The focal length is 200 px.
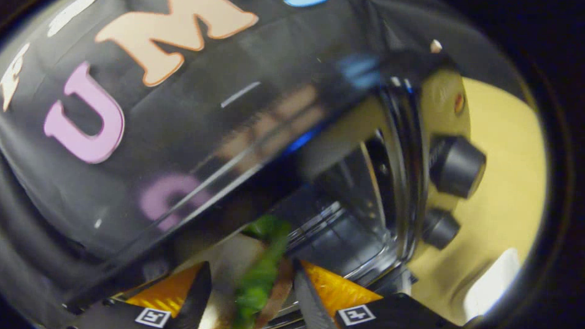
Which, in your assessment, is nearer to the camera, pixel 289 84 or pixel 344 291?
pixel 344 291

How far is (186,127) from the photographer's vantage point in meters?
0.463

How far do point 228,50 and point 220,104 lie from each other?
171 millimetres

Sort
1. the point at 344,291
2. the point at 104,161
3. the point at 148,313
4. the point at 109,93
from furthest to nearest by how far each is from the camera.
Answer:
the point at 104,161 → the point at 109,93 → the point at 344,291 → the point at 148,313

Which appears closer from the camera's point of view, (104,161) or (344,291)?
(344,291)

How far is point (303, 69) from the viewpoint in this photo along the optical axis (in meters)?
0.508

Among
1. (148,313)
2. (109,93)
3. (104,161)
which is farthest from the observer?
(104,161)

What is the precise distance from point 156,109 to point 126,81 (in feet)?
0.438

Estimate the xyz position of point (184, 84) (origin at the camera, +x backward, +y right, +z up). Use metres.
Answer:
(-0.413, -0.255, 0.239)

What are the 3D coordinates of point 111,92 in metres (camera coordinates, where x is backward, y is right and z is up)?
(-0.331, -0.452, 0.242)

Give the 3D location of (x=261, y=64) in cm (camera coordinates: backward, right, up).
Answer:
(-46.3, -6.6, 30.4)

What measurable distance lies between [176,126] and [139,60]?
24.5cm

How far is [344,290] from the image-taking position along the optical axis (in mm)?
86

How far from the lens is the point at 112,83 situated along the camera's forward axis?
0.321 m

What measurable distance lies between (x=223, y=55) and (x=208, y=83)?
0.093 m

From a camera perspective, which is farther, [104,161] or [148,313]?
[104,161]

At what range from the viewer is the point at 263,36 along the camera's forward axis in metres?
0.429

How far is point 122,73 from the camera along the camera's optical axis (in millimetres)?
323

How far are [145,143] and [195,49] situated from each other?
31.9 centimetres

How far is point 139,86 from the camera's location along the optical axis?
0.363m

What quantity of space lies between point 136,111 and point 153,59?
16.5cm

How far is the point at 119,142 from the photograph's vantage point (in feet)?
1.315

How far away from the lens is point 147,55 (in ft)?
1.081
